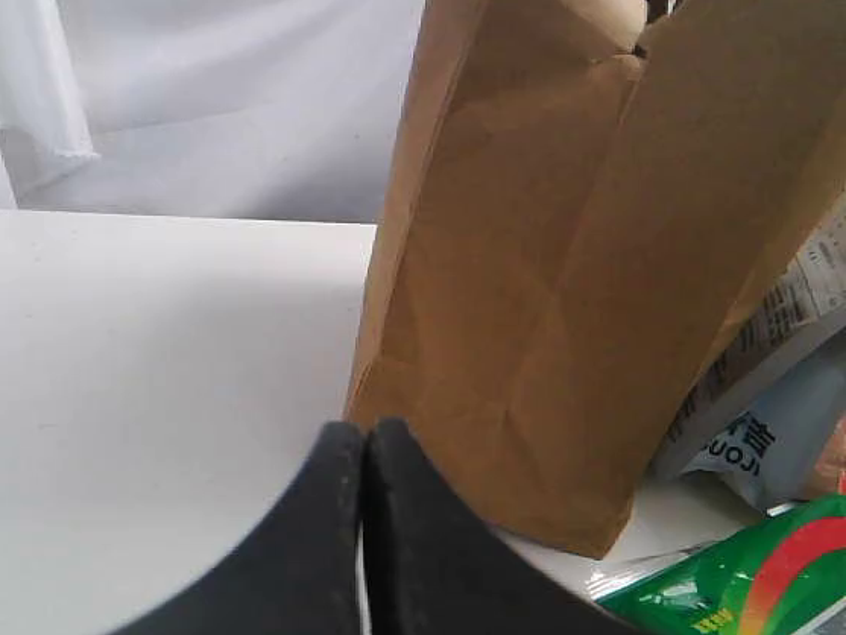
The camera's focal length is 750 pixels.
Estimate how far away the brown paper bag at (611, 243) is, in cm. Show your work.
Real span: about 15.5 cm
Edges: (388, 195), (773, 278)
Span in pixels = sqrt((773 - 388)^2 + (278 - 195)^2) = 394 px
Depth = focal length * real span / span in pixels = 750 * 15.5 / 394 = 29.5 cm
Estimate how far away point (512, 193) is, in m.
0.293
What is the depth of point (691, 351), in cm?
30.8
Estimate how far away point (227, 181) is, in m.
0.827
